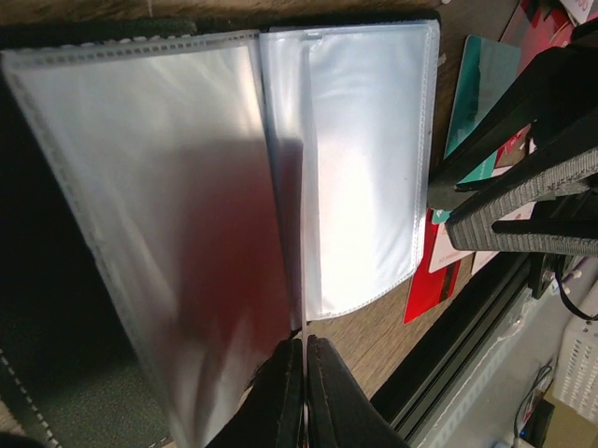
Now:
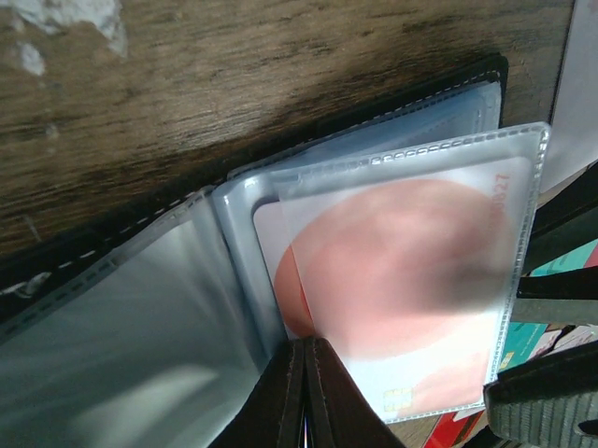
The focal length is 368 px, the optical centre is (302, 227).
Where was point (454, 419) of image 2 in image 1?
[430, 270]
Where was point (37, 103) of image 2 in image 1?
out of view
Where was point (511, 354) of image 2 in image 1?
hidden
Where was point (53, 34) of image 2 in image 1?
out of view
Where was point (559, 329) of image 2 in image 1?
[512, 165]
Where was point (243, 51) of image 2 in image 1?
out of view
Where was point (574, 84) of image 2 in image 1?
out of view
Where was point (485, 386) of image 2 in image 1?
moved
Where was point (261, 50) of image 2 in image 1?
out of view
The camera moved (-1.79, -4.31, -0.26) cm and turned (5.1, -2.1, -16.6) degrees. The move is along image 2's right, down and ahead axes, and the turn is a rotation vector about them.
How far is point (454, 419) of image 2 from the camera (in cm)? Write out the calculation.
Same point in image 1: (430, 270)
Lens distortion: small
Without the rotation = (430, 270) rotated by (-5.1, 2.1, 16.6) degrees = (425, 342)
Shift in y = 342 - 419 = -77 px
Pixels from centre = 342 - 227 = 115 px
Depth = (focal length × move down - pixels from centre × move ahead) / shift = (368 × (-4.31) - 115 × (-0.26)) / (-77) = (-1586.08 - (-29.9)) / (-77) = -1556.18 / (-77) = 20.2 cm
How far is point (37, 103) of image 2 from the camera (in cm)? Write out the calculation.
Same point in image 1: out of view, so can't triangulate
Estimated depth ≈ 5.0 cm
